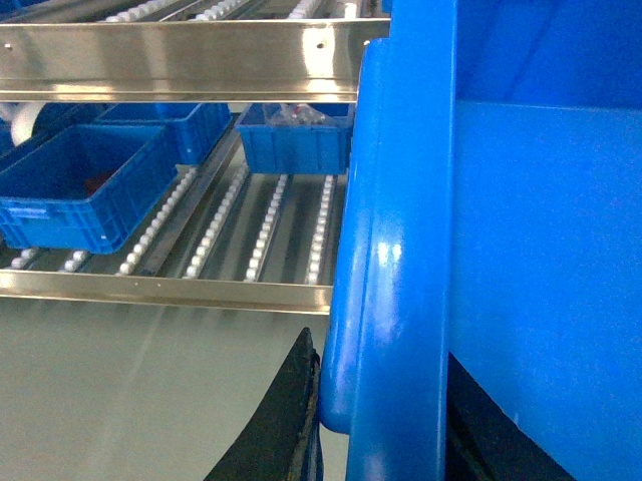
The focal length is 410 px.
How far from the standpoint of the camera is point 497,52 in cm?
25.4

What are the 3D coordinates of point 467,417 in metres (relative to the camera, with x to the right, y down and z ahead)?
(0.024, 0.030, 0.071)

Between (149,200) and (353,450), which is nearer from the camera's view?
(353,450)

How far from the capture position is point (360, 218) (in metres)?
0.08

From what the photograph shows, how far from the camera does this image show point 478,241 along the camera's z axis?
24.5 cm

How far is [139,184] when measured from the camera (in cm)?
109.1

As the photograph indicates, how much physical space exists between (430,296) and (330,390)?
2.5cm

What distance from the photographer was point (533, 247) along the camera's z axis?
0.793 feet

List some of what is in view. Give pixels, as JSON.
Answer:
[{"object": "roller shelf", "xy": [262, 231]}, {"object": "blue box", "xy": [71, 190]}]

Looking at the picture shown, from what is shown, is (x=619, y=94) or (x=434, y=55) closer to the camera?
(x=434, y=55)

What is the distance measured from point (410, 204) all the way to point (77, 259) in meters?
1.15

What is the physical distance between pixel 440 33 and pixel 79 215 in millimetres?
1041

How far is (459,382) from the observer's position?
0.08 meters

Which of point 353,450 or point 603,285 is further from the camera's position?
point 603,285

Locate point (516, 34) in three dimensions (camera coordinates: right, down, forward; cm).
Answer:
(11.3, -13.3, 24.7)

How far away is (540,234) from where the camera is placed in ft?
0.80

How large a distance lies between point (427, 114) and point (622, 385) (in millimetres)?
208

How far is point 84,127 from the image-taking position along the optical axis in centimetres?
122.5
